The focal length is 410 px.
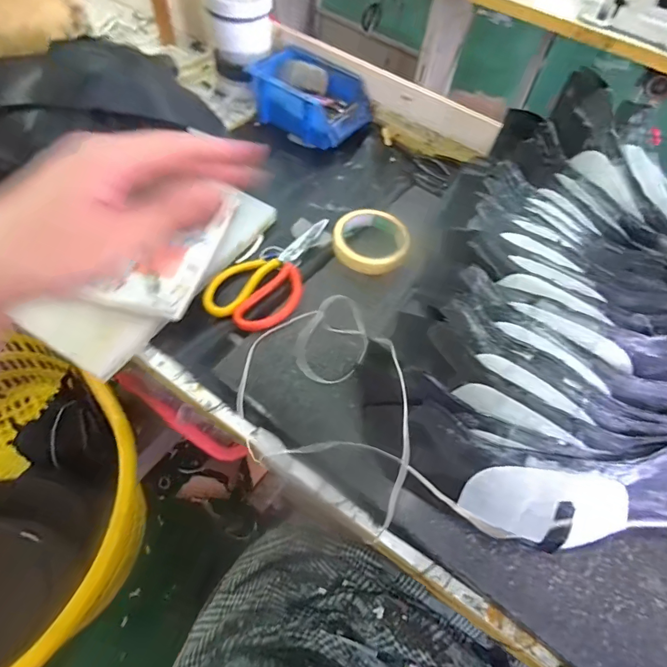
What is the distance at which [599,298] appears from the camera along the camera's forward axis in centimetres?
40.8

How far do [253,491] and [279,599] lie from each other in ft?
2.268

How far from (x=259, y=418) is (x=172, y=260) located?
0.698 feet

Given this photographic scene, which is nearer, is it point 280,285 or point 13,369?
point 280,285

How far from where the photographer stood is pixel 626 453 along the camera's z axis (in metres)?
0.353

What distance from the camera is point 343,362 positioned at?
438mm

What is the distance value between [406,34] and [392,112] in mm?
1588

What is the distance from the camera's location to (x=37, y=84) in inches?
17.25

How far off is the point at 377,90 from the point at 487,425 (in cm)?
58.7

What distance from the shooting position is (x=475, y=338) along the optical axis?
414 millimetres

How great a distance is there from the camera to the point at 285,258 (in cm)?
52.3

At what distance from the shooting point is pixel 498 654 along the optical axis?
406 mm

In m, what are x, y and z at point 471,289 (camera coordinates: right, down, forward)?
(0.157, -0.050, 0.454)

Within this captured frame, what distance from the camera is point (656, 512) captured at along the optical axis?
36.2 centimetres

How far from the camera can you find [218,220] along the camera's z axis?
20.44 inches

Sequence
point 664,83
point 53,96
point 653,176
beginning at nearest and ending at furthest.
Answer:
1. point 53,96
2. point 653,176
3. point 664,83

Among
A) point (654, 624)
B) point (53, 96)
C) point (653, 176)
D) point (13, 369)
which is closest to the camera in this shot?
point (654, 624)

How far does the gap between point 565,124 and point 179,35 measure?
78.1 cm

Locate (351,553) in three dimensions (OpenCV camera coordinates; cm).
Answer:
(2.0, 22.9, 43.8)

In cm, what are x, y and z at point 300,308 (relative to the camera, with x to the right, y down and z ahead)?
(-3.8, -3.0, 47.9)

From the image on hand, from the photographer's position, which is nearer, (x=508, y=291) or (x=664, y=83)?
(x=508, y=291)

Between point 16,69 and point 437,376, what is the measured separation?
1.821ft

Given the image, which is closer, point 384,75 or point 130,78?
point 130,78
